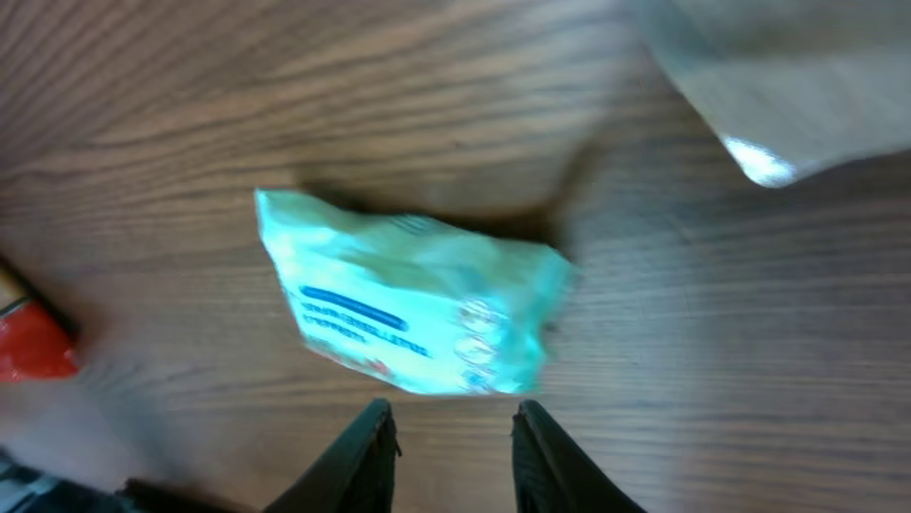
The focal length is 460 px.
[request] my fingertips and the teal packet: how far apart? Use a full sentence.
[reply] The Euclidean distance from the gripper fingertips to the teal packet is 61 mm.
